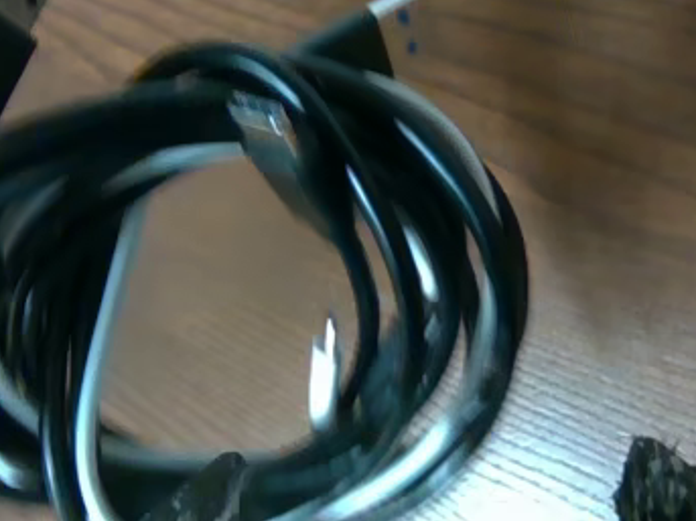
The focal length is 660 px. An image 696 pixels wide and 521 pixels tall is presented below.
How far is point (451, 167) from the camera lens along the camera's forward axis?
0.355 feet

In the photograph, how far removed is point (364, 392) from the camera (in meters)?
0.115

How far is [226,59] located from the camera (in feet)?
0.335

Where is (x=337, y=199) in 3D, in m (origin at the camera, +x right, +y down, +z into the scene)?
(-0.001, -0.010, 0.110)

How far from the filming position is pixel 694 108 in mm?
203

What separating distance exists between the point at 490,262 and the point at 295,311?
0.186 m

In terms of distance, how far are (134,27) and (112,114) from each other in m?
0.300

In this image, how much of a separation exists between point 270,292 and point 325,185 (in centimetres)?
19.3

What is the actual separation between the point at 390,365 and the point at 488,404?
19 mm

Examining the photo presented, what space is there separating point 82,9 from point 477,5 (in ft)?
0.840

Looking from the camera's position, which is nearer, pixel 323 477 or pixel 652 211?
pixel 323 477

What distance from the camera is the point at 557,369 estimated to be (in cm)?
22.0

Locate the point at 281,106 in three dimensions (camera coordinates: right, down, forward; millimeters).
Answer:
(-10, -23, 101)

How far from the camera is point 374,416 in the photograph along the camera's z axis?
114 mm

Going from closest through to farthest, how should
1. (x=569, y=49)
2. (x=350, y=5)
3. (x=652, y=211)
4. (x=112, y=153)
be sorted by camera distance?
(x=112, y=153)
(x=652, y=211)
(x=569, y=49)
(x=350, y=5)

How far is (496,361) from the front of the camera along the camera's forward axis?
111 millimetres

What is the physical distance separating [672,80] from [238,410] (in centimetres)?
22.1

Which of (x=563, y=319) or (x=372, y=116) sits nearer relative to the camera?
(x=372, y=116)

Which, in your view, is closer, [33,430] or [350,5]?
[33,430]

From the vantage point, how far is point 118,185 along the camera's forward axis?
0.353 feet

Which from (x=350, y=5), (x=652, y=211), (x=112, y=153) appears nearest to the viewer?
(x=112, y=153)

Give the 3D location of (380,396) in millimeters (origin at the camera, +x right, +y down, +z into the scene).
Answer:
(6, 23, 113)

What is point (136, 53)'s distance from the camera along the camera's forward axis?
369 millimetres
